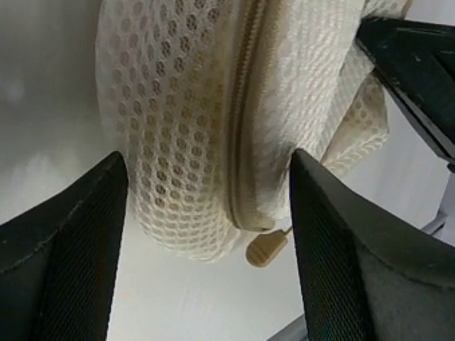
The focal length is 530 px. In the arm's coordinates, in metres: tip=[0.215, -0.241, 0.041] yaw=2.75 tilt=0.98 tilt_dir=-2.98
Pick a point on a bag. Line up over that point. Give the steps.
Bag: at (190, 40)
Spot straight below the gripper: (203, 161)
Offset right in the picture ~ -0.014 m
Offset up in the picture ~ 0.041 m
Picture right, in the arm's axes = (cos(yaw), sin(yaw)) = (cos(2.75), sin(2.75)) = (-0.924, 0.382)
Picture up, in the arm's axes = (-sin(yaw), cos(yaw)) = (-0.382, -0.924)
Move = offset right * picture right + offset up * picture up = -0.014 * (-0.924, 0.382) + 0.041 * (-0.382, -0.924) = (-0.003, -0.043) m
New position = tip + move = (0.215, -0.241) + (-0.003, -0.043) = (0.212, -0.284) m
Length of the move = sqrt((-0.003)**2 + (-0.043)**2) = 0.043 m
Already lined up (within 0.02 m)? 0.043 >= 0.02, so no
